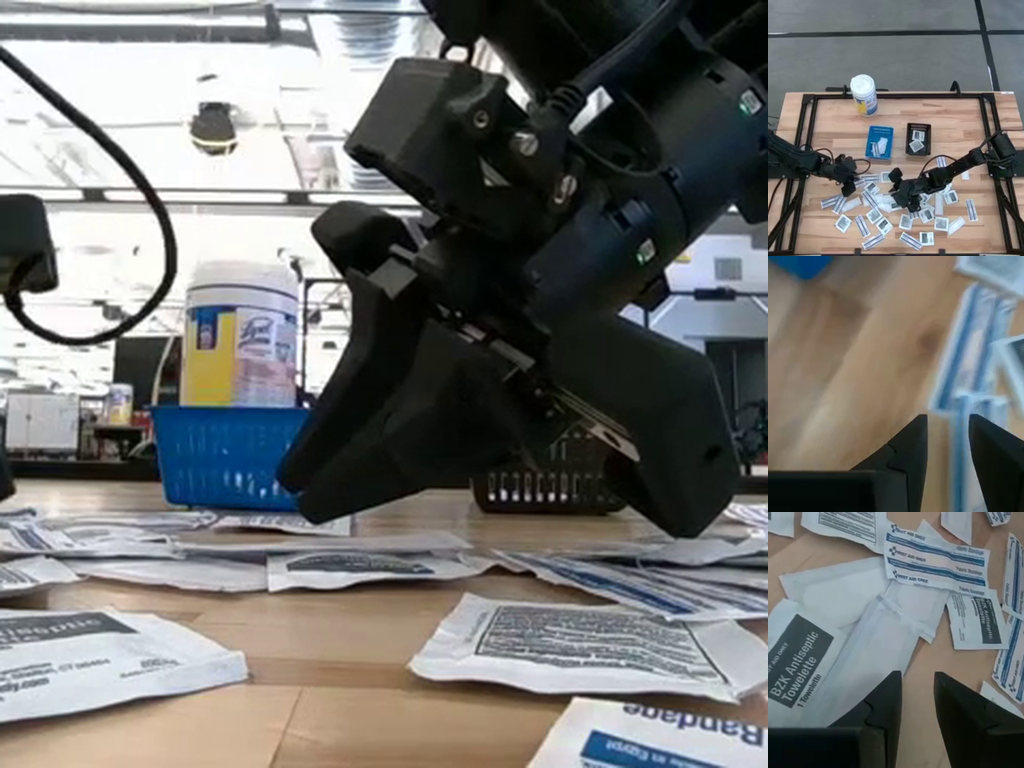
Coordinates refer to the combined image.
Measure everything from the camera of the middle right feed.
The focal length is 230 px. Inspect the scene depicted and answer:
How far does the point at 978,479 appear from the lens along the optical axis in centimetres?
8.8

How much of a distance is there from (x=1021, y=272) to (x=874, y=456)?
15.6 centimetres

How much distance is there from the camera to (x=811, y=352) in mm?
108

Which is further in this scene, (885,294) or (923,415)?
(885,294)

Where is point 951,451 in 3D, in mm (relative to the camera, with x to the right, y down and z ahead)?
(25, 31, 101)

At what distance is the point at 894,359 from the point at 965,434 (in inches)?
1.93

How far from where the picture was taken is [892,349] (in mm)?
113

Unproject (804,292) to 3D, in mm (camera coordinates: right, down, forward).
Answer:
(-44, -45, 120)

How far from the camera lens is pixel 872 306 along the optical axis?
0.12 metres

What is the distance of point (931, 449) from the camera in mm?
100

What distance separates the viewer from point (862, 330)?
0.375ft

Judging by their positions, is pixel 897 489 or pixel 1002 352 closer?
pixel 897 489

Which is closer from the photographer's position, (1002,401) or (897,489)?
(897,489)

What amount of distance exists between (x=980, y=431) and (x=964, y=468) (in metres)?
0.03

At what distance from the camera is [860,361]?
0.11 metres

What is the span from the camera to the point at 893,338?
4.53 inches

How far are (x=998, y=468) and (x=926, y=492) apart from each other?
37mm
